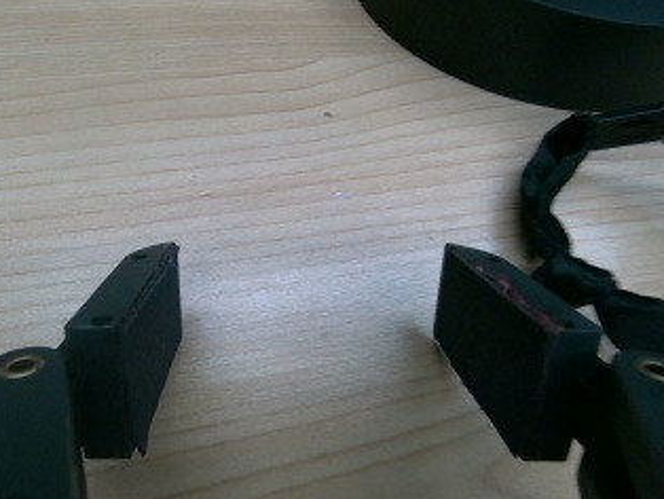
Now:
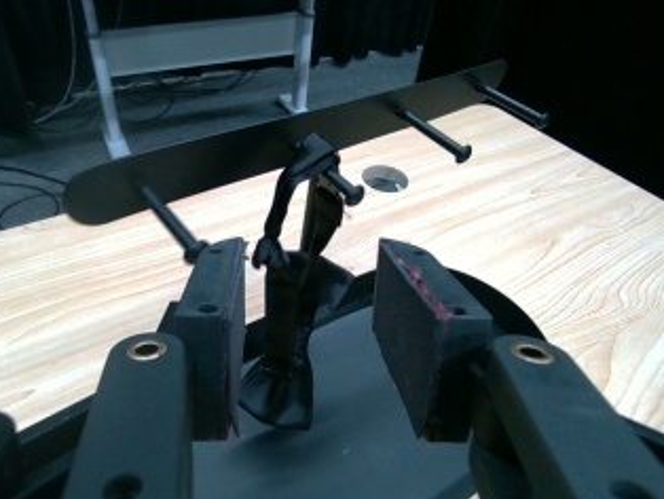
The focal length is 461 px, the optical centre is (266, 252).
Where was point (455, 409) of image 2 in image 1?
on the gripper
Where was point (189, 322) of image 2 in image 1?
on the gripper
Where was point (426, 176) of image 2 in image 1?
out of view
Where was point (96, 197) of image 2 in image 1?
moved
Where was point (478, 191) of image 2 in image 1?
out of view
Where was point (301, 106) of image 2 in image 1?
out of view
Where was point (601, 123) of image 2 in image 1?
out of view
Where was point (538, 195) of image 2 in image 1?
out of view
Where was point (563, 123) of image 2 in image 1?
out of view
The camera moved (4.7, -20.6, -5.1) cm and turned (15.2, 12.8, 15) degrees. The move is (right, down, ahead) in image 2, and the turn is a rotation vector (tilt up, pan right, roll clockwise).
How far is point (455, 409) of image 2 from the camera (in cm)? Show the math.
Same point in image 1: it moves with the camera, so can't triangulate
Depth: about 7.6 cm
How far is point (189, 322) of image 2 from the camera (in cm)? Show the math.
Same point in image 1: it moves with the camera, so can't triangulate
Depth: about 7.3 cm
